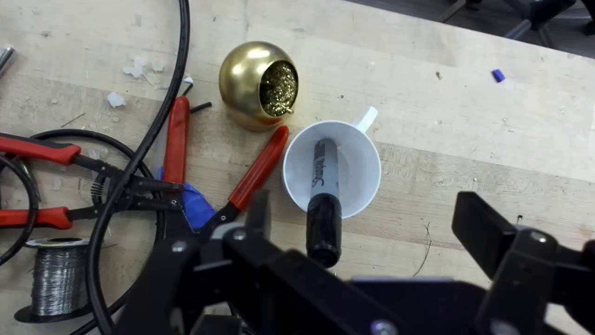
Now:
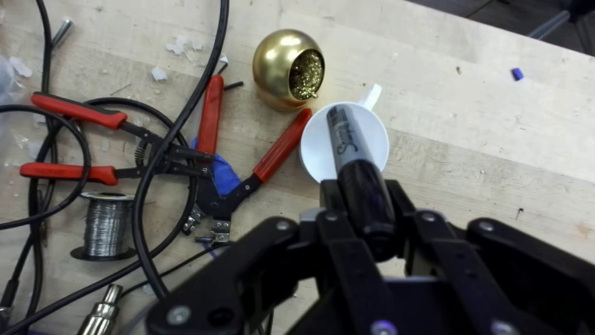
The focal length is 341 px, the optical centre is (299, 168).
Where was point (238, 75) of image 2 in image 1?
[205, 95]
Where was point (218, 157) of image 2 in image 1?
[188, 186]
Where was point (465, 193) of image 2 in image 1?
hidden
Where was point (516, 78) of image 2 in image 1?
[497, 79]
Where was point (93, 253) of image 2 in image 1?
[42, 312]
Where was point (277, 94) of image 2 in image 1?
[248, 112]
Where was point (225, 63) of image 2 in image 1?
[190, 84]
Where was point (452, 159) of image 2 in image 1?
[442, 168]
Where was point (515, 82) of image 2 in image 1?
[497, 84]
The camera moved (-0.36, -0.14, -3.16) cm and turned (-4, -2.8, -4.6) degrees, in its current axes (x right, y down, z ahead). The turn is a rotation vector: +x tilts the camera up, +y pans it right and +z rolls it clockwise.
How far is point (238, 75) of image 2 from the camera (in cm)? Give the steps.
Match in image 1: (205, 95)
Lens distortion: small
With the camera's turn undone = (205, 95) rotated by (4, 2.8, 4.6) degrees = (228, 64)
Disparity in y = 64 - 75 = -11 px
Pixels from centre = 64 - 168 = -104 px
Depth = (focal length * move down - pixels from centre * move ahead) / disparity = (341 * (-0.14) - (-104) * (-3.16)) / (-11) = (-47.74 - 328.64) / (-11) = -376.38 / (-11) = 34.2 cm
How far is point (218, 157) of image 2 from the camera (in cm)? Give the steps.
Match in image 1: (188, 186)
Lens distortion: small
With the camera's turn undone = (188, 186) rotated by (4, 2.8, 4.6) degrees = (206, 154)
Disparity in x = 206 - 218 = -12 px
Pixels from centre = 206 - 299 = -93 px
Depth = (focal length * move right - pixels from centre * move ahead) / disparity = (341 * (-0.36) - (-93) * (-3.16)) / (-12) = (-122.76 - 293.88) / (-12) = -416.64 / (-12) = 34.7 cm
